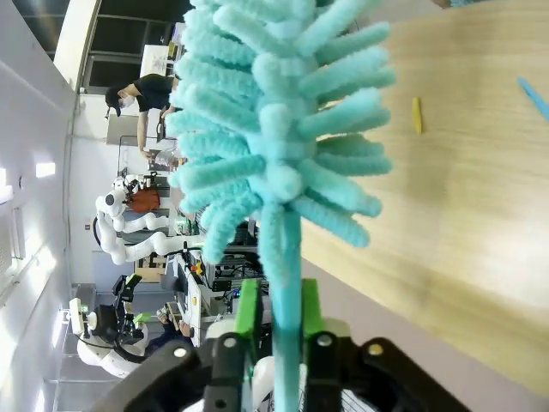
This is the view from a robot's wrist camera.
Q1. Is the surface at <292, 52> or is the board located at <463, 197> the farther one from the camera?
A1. board located at <463, 197>

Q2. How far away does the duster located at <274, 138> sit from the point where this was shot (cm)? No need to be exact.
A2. 9

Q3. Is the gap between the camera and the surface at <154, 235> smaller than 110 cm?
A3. No.

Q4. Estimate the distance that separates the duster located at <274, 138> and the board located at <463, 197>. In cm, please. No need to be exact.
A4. 12

